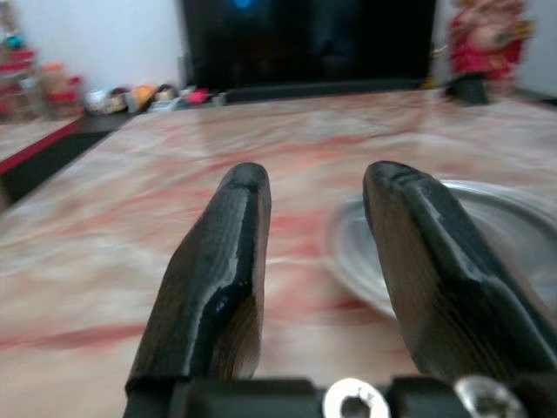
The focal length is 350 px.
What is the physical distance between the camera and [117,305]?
10.58 inches

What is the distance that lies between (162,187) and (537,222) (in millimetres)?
402

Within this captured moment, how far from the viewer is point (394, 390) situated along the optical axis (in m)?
0.06

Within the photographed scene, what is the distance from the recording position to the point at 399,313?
78 mm

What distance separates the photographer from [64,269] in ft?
1.04

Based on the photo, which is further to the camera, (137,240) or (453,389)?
(137,240)

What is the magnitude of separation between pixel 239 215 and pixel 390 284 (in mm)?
41

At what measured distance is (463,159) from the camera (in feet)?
1.55

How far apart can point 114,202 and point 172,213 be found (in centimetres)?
9.3

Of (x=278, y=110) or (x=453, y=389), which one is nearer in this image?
(x=453, y=389)

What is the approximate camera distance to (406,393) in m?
0.06

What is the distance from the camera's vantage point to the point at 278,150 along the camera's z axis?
0.56 metres

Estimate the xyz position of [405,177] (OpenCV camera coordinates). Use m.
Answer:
(0.028, -0.006, 0.078)

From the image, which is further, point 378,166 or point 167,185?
point 167,185

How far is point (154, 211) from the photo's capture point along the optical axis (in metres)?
0.40

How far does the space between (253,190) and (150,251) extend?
0.28 m

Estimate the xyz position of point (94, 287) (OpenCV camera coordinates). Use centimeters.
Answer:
(-15.3, 6.8, 29.1)
